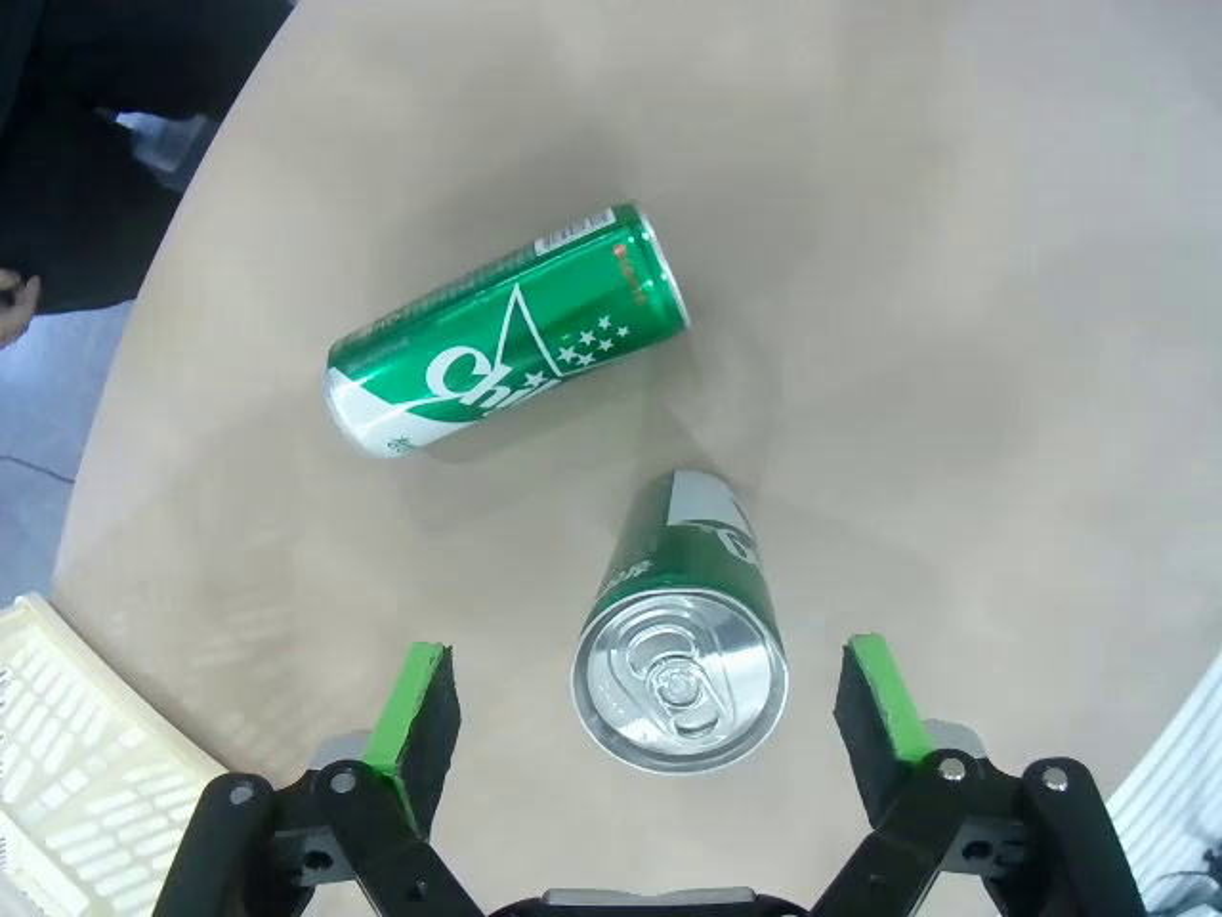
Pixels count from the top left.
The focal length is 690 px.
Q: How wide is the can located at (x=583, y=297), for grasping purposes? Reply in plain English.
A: roughly 1.9 in
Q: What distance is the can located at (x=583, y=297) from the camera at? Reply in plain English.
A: That's 8.9 in.
